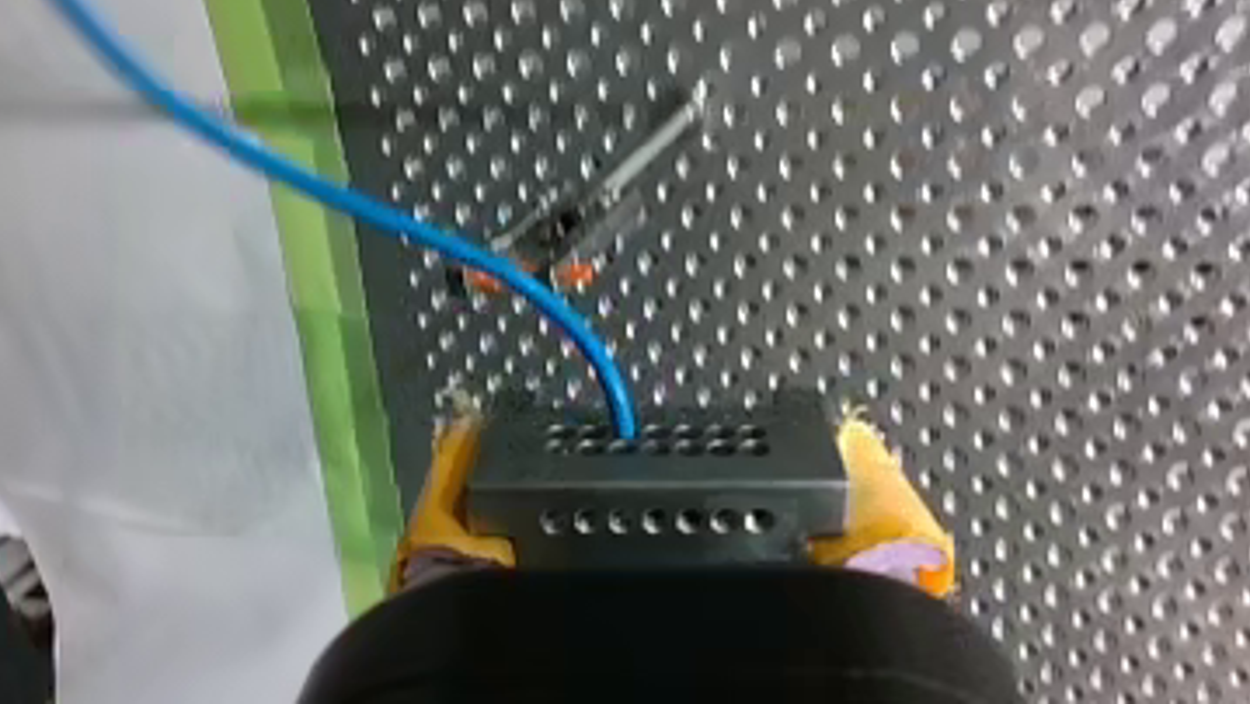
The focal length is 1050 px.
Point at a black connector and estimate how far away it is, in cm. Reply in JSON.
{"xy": [663, 496], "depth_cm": 11.2}
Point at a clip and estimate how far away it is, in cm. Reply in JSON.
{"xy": [562, 231], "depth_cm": 29.4}
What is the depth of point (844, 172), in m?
0.39
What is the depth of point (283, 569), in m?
0.58
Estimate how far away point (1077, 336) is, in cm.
38.4
